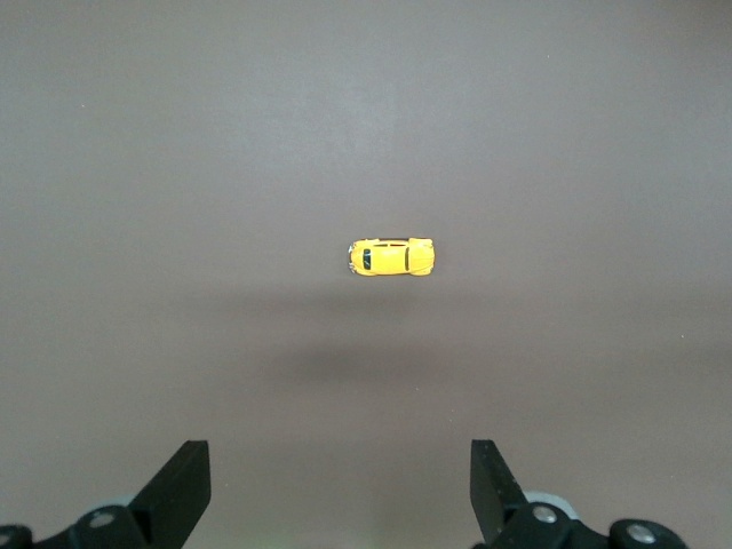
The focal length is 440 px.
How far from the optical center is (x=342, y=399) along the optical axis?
617 mm

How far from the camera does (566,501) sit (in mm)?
660

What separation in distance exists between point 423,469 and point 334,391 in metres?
0.18

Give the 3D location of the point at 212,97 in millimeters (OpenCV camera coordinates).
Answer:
(-191, -220, 534)

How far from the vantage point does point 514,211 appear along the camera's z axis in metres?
0.57

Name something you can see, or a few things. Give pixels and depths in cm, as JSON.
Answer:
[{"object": "car", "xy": [391, 256], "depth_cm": 55.0}]

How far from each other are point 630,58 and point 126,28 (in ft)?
2.00

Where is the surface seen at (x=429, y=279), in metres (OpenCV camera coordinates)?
(0.079, 0.000, 0.588)

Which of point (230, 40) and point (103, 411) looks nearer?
point (230, 40)

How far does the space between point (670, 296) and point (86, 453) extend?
843mm

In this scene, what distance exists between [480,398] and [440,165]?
325 millimetres

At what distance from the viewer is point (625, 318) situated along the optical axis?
607 millimetres

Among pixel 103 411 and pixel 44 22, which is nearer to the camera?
pixel 44 22

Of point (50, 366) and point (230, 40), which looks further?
point (50, 366)

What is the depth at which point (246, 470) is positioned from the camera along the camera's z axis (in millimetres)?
633

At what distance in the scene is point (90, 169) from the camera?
54.6cm

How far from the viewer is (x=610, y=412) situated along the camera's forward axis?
2.079ft

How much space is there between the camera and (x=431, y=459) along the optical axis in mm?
639
